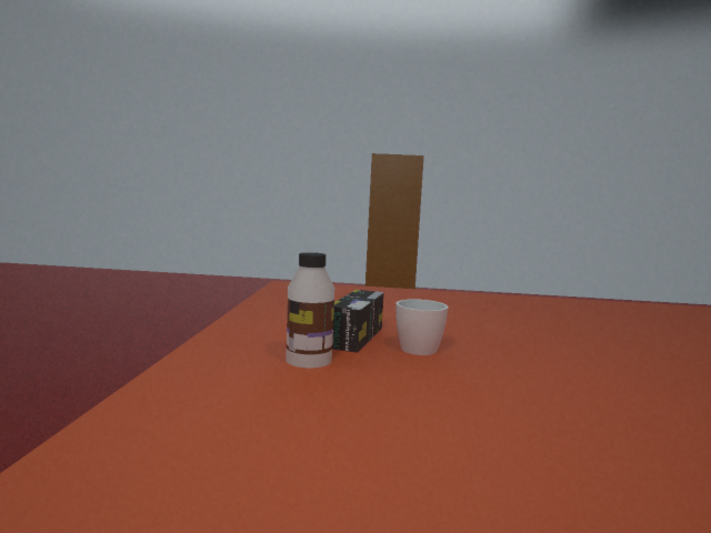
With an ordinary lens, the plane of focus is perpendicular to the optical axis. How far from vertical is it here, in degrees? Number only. 8
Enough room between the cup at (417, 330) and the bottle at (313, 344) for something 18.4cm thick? No
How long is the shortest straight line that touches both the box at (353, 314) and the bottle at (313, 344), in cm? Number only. 2.2
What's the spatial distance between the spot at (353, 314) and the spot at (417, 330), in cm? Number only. 7.8
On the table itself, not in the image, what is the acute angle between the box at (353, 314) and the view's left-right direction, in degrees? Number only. 73
